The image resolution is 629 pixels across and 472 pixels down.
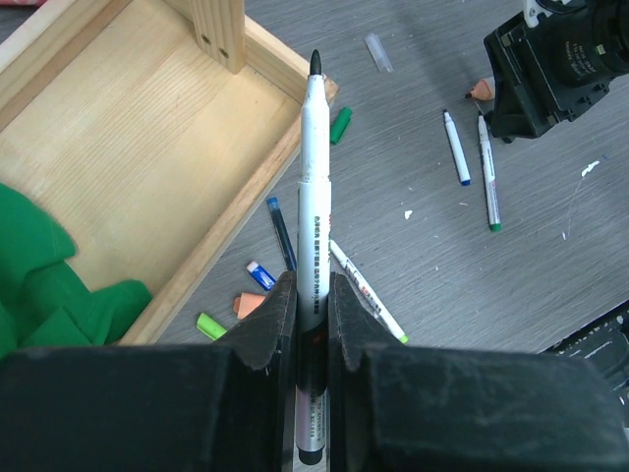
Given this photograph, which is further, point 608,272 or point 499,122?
point 608,272

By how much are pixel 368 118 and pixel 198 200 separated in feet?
0.636

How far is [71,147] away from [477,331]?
0.430 metres

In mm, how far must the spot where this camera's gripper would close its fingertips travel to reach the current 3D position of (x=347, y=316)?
51

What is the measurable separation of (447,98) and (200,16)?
0.266 m

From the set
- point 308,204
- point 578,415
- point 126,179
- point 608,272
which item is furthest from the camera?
point 608,272

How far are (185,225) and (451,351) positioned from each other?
34.6 cm

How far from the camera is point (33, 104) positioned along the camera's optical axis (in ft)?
1.134

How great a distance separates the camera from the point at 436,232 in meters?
0.401

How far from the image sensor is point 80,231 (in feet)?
1.110

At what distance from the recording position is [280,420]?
8.3 cm

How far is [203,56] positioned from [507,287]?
15.42 inches

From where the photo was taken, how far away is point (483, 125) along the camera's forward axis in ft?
1.383

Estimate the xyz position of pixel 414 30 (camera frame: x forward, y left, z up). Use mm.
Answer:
(430, -112, 233)

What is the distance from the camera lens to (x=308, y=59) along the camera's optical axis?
1.322 ft

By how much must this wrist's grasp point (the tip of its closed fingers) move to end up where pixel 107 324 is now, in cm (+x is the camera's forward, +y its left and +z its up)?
(14.5, 15.8, -5.0)

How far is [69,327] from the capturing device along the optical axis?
282 millimetres

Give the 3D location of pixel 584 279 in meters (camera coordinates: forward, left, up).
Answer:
(0.423, -0.299, -0.047)

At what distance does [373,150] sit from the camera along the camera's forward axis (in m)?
0.401

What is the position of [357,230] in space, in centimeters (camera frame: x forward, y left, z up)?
(38.7, -4.2, 0.7)

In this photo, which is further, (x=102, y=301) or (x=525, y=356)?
(x=102, y=301)

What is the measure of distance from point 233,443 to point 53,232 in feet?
1.114

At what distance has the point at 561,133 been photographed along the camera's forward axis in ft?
1.458

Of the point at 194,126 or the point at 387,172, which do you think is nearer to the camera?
the point at 194,126

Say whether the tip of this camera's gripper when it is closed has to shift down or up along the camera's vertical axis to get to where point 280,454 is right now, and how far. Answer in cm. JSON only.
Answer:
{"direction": "down", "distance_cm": 3.1}

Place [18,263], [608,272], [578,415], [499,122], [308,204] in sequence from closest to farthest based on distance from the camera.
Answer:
[578,415], [308,204], [18,263], [499,122], [608,272]

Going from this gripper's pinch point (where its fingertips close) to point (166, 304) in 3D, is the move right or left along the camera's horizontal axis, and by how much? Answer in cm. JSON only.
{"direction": "left", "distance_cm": 11.3}
